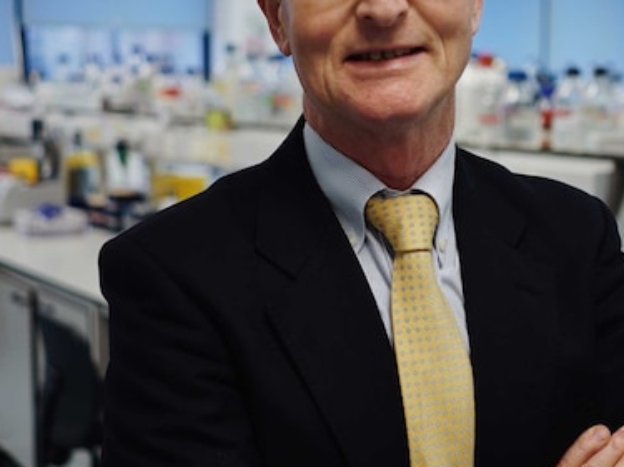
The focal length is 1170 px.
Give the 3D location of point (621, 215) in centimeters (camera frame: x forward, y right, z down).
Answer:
(227, 61, -4)

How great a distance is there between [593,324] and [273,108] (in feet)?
9.84

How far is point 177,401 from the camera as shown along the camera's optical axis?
1.01 m

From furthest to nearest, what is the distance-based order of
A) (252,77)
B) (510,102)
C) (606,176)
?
(252,77) > (510,102) > (606,176)

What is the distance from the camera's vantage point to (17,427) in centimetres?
407

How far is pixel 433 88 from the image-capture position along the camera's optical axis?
1.01 m

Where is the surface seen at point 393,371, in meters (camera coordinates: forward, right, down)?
(1.03, 0.07, 0.12)

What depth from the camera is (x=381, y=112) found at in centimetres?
101

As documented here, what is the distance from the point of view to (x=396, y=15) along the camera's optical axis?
3.21ft

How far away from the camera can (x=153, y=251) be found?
1.04 meters

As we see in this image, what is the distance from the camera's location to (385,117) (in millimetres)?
1011

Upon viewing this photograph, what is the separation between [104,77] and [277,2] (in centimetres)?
487

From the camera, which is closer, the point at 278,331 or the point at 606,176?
the point at 278,331

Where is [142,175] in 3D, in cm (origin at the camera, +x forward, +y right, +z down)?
(474, -68, -23)

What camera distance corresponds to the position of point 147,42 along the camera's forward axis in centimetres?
877

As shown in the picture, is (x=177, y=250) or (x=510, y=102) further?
(x=510, y=102)

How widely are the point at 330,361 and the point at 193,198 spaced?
0.21m

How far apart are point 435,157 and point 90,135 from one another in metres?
3.77

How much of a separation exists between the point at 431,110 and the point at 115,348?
36 centimetres

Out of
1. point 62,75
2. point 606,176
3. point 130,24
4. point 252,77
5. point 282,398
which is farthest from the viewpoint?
point 130,24

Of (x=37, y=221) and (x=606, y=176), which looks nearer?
(x=606, y=176)

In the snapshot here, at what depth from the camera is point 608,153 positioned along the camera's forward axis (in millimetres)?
2285

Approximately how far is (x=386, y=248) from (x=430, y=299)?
7cm
